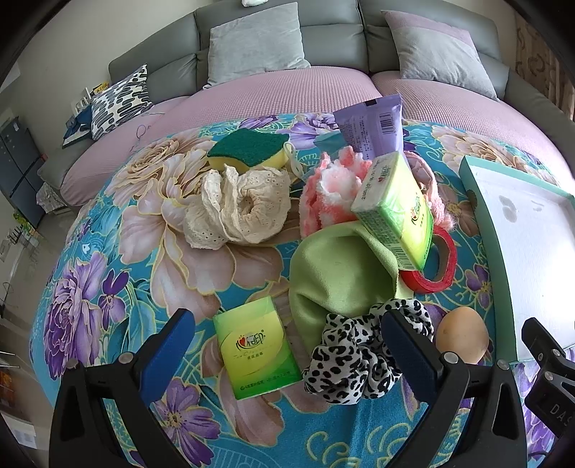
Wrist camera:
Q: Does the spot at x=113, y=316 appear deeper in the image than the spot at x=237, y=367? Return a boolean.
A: true
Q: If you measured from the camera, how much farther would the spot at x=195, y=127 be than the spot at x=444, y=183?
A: about 20.9 centimetres
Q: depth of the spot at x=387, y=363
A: about 10.5 centimetres
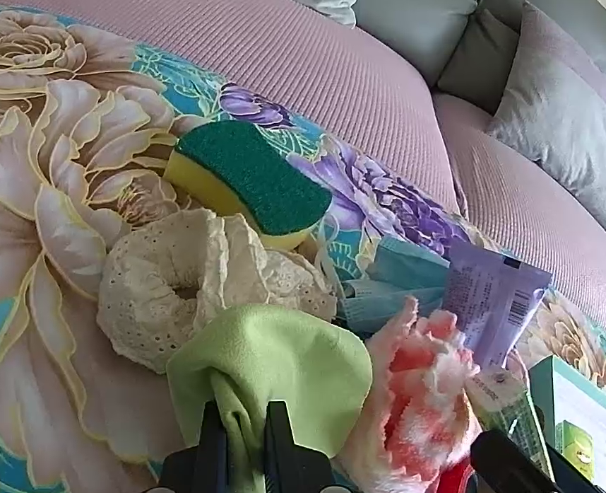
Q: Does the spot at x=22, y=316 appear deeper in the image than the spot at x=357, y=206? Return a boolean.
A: false
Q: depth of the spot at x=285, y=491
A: about 7.4 centimetres
